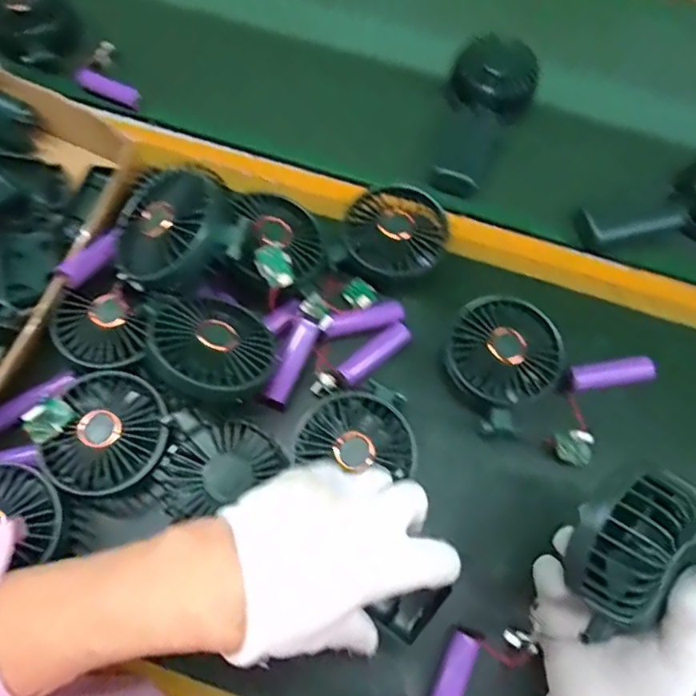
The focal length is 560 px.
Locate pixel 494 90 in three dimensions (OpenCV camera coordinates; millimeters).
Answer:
(143, -251, 549)

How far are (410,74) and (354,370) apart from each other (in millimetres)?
356

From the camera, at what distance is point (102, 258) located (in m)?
0.43

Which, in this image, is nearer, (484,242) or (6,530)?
(6,530)

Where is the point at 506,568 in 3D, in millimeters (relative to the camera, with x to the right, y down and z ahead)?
(115, 160, 408)

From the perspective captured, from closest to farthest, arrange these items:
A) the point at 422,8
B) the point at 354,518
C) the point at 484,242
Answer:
the point at 354,518
the point at 484,242
the point at 422,8

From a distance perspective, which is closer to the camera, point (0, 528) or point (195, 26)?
point (0, 528)

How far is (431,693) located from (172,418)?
0.819ft

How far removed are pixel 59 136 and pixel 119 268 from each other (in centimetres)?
17.8

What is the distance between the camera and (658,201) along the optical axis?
20.50 inches

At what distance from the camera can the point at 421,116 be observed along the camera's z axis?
0.62 meters

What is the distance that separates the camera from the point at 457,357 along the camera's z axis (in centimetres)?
42.2

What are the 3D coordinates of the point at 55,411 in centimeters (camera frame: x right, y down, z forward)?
(-19.9, 4.3, 38.3)

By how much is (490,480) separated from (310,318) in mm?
189

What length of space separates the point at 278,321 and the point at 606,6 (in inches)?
21.15

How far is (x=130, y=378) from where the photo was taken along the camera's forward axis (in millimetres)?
407

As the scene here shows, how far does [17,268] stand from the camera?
0.46 metres

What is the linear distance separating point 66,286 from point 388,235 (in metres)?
0.25

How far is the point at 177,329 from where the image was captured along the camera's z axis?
380 mm

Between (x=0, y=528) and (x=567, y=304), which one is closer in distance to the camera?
(x=0, y=528)

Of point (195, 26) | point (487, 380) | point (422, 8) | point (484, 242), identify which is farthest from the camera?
point (422, 8)

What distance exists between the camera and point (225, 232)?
37.9 centimetres

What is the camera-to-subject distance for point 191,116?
0.62m
